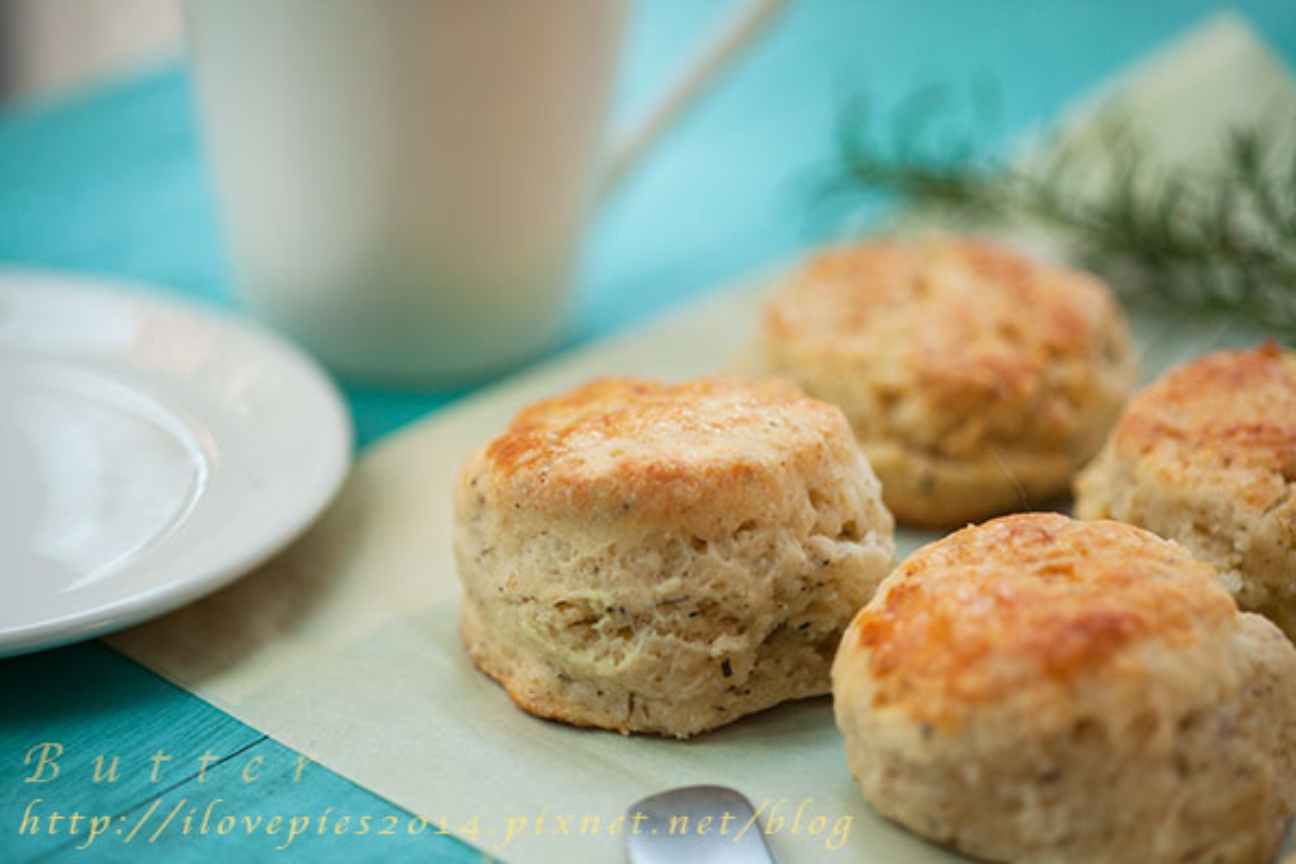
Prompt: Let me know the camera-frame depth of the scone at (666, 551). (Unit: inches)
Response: Estimated at 12.1 in.

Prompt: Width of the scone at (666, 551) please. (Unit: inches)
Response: roughly 2.3 in

